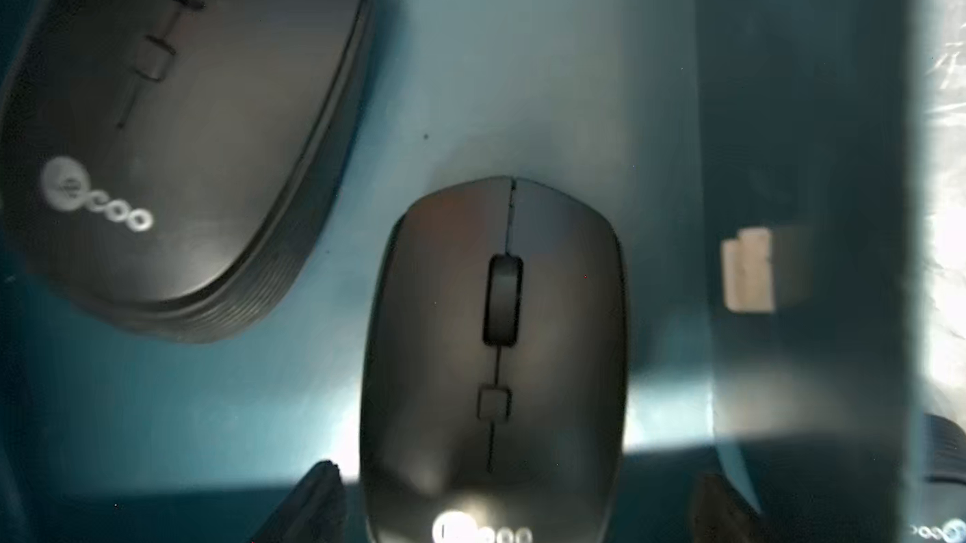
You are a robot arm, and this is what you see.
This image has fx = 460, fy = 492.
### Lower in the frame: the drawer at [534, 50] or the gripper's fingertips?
The gripper's fingertips

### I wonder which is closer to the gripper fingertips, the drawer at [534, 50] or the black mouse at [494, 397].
The black mouse

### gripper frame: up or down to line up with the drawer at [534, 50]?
Up

